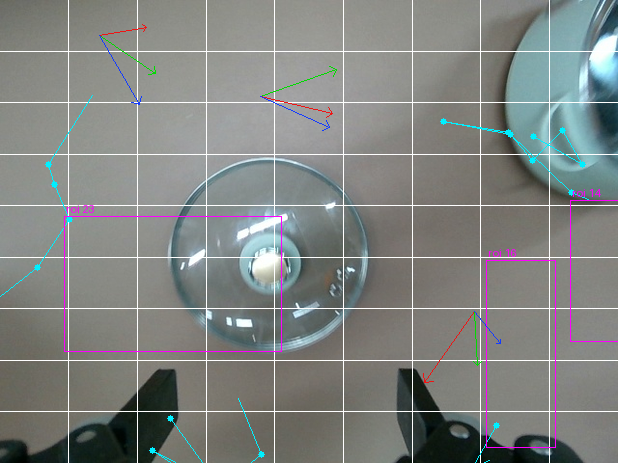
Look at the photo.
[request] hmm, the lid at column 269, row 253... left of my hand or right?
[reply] left
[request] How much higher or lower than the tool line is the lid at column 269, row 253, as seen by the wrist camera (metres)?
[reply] 0.020 m up
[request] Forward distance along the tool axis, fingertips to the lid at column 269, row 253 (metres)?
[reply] 0.256 m
